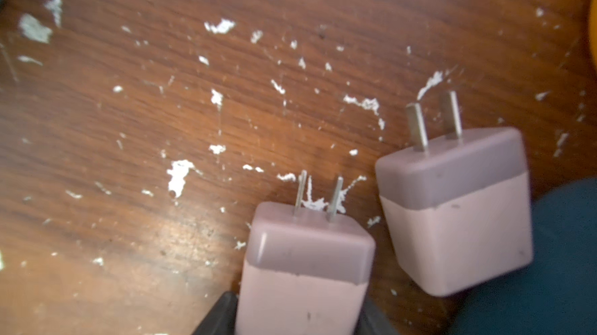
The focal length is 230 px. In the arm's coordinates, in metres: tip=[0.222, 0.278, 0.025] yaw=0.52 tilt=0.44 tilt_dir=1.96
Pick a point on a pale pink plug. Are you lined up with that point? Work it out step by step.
Pale pink plug: pixel (304, 287)
Where the gripper would land: (286, 305)
Gap right in the picture ≈ 0.004 m
Gap up in the picture ≈ 0.016 m
Picture right, in the arm's axes = (cos(yaw), sin(yaw)) = (cos(0.52), sin(0.52)) = (0.868, 0.497)
Picture up, in the arm's axes = (-sin(yaw), cos(yaw)) = (-0.497, 0.868)
Move = gap right × picture right + gap up × picture up = 0.004 × (0.868, 0.497) + 0.016 × (-0.497, 0.868) = (-0.004, 0.016) m
Target = tip + move = (0.222, 0.278) + (-0.004, 0.016) = (0.218, 0.294) m
Distance to move = √((-0.004)² + 0.016²) = 0.016 m
Lined up (within 0.02 m)? 0.016 < 0.02, so yes
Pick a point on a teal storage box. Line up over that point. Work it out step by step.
Teal storage box: pixel (527, 287)
Where the gripper would land: (286, 305)
Gap right in the picture ≈ 0.082 m
Gap up in the picture ≈ 0.016 m
Picture right, in the arm's axes = (cos(yaw), sin(yaw)) = (cos(0.52), sin(0.52)) = (0.868, 0.497)
Picture up, in the arm's axes = (-sin(yaw), cos(yaw)) = (-0.497, 0.868)
Move = gap right × picture right + gap up × picture up = 0.082 × (0.868, 0.497) + 0.016 × (-0.497, 0.868) = (0.063, 0.055) m
Target = tip + move = (0.222, 0.278) + (0.063, 0.055) = (0.285, 0.333) m
Distance to move = √(0.063² + 0.055²) = 0.084 m
Lined up before the move (within 0.02 m)? 0.084 ≥ 0.02, so no
